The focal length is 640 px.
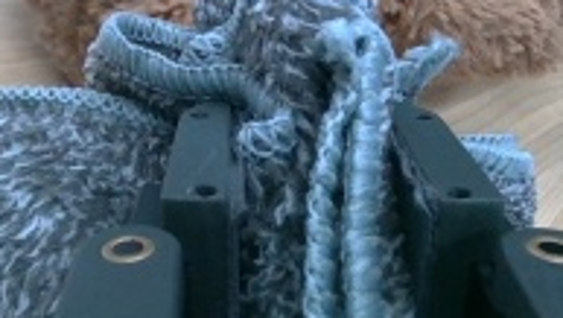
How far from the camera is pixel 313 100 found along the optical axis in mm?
105

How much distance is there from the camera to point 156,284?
69 millimetres

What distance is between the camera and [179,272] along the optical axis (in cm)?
7.2

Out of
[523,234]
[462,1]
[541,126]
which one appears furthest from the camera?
[541,126]

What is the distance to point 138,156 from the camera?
11.9 centimetres

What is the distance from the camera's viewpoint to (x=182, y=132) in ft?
0.328

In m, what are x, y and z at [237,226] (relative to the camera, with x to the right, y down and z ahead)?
(-0.006, 0.010, 0.090)

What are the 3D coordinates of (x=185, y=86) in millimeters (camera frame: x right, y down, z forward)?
(-18, -13, 117)

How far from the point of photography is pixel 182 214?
80mm

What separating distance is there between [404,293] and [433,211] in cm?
1.4

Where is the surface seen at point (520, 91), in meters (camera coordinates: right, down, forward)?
(0.141, -0.040, 0.378)

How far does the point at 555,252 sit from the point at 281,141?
43 mm

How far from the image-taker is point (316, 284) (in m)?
0.088

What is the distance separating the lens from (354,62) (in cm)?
10.1

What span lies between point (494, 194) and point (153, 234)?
4.4cm

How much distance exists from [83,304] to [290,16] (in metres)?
0.065

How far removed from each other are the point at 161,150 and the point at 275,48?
3.0cm

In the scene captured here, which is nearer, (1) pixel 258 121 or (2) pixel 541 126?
(1) pixel 258 121

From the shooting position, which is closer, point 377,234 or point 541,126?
point 377,234

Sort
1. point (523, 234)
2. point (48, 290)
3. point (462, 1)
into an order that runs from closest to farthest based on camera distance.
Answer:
point (523, 234)
point (48, 290)
point (462, 1)

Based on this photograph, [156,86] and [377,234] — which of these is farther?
[156,86]

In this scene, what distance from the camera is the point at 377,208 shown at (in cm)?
9.2
